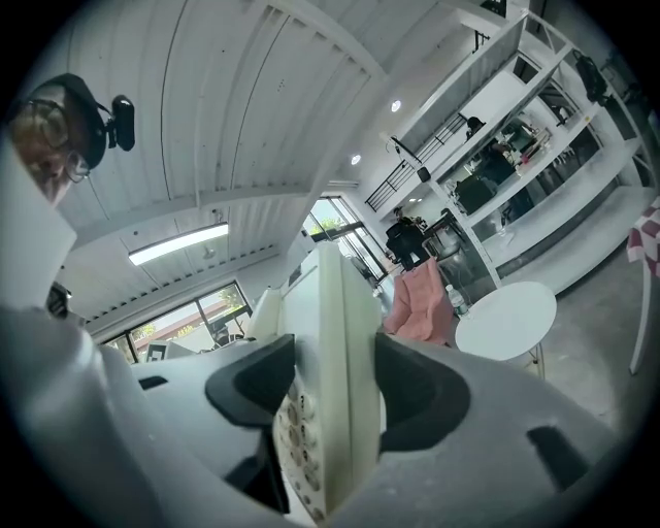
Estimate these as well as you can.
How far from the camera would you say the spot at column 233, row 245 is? 2.673 meters
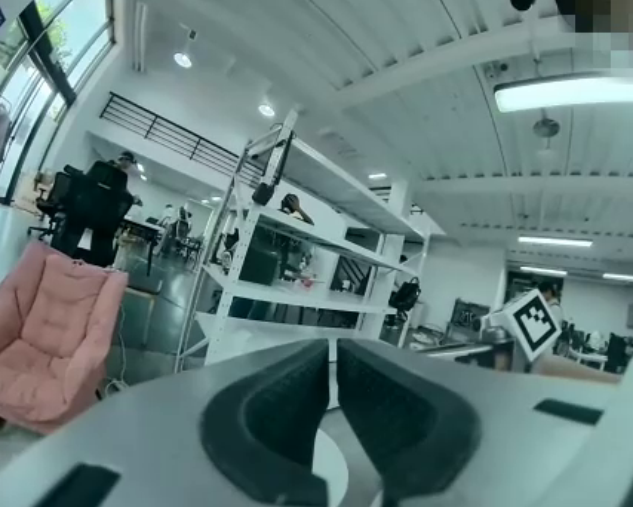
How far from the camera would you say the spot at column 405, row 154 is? 2.618 meters
